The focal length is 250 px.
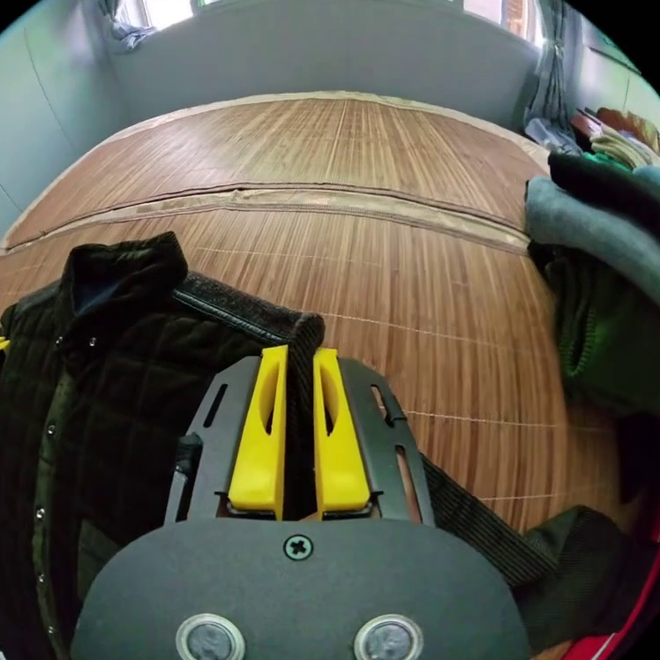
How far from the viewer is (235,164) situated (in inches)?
12.81

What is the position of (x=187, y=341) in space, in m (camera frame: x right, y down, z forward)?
(-0.110, 0.006, 0.169)

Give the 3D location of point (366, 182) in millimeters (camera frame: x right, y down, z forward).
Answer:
(51, -194, 294)

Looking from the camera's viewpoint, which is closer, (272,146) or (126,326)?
(126,326)

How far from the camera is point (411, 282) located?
216 millimetres

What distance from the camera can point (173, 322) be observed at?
175mm

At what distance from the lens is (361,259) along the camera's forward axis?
225 mm

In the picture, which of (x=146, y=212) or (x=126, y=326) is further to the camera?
(x=146, y=212)

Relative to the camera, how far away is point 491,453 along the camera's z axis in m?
0.15

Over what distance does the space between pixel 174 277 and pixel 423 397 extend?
22.9cm

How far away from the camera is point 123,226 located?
10.25 inches

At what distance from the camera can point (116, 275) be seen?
0.647 ft

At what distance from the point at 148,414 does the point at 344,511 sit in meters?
0.16

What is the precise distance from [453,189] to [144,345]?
1.376 feet

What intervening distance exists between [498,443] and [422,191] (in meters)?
0.30

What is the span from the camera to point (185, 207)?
0.27m

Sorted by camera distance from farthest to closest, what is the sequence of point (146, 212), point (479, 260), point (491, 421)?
1. point (146, 212)
2. point (479, 260)
3. point (491, 421)

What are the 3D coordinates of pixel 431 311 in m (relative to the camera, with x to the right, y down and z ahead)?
(0.088, -0.018, 0.203)

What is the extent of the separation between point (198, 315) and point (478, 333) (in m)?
0.24

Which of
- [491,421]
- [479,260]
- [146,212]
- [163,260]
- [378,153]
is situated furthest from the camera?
[378,153]

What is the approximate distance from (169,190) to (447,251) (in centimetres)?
39.3

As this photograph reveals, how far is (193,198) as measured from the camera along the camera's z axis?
0.28 m
